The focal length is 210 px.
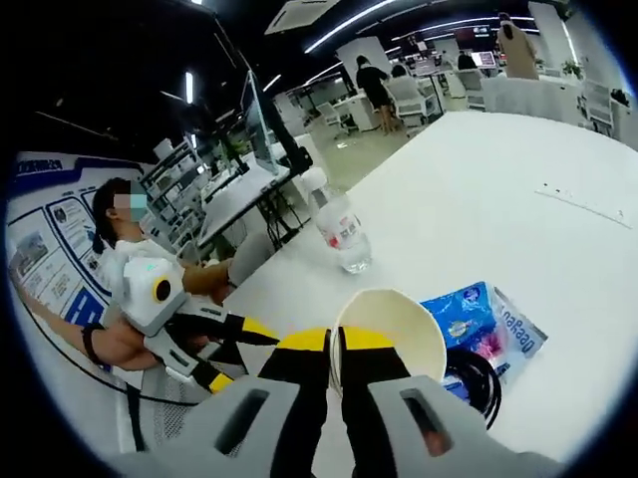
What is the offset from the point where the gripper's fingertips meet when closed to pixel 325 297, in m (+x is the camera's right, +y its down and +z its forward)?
(-0.016, 0.048, 0.199)

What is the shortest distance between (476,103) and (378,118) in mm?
2173

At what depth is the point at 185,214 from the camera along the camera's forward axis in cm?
350.3

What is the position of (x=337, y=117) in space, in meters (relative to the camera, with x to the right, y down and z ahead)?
(0.197, -2.481, 4.015)

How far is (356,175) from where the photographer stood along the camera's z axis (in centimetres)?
248.2

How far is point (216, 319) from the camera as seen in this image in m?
0.20

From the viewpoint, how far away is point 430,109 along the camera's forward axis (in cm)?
222.2

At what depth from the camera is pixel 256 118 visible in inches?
16.17

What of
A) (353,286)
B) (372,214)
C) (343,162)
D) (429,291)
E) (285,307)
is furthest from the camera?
(343,162)

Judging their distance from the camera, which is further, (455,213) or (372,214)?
(372,214)

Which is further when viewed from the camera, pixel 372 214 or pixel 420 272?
pixel 372 214

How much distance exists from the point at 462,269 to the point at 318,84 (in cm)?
566.5

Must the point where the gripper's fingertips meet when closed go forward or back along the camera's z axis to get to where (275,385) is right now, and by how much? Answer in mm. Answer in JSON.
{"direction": "back", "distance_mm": 77}

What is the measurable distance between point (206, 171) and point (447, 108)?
523.3cm

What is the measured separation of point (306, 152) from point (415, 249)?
0.42 meters

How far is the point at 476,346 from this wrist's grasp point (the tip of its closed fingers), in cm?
14.6

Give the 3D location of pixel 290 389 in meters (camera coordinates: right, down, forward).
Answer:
(-0.011, 0.047, 0.050)

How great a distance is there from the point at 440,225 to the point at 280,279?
12.54 inches

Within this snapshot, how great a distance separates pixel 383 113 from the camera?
299.6cm

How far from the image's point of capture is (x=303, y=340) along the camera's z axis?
87mm

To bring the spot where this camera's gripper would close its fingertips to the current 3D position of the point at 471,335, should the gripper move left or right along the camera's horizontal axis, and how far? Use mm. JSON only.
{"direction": "right", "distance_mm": 124}

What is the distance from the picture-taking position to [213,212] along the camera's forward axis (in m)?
0.53

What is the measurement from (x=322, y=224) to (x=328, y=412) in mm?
244

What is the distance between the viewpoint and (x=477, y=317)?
6.22 inches

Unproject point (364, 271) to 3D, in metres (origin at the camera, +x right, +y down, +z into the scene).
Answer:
(0.058, 0.062, 0.333)

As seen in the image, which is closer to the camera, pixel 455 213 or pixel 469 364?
pixel 469 364

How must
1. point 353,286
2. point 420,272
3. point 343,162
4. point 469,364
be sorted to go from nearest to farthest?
point 469,364 < point 420,272 < point 353,286 < point 343,162
